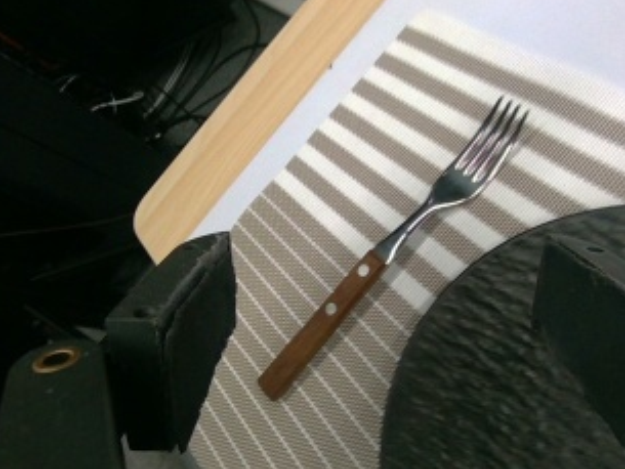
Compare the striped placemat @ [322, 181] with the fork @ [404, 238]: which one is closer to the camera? fork
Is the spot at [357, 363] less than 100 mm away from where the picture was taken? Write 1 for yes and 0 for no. 0
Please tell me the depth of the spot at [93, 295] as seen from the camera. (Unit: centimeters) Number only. 115.1
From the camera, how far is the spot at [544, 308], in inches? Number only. 3.8
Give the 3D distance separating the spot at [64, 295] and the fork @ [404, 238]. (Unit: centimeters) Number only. 107.6
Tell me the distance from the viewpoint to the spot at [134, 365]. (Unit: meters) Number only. 0.067
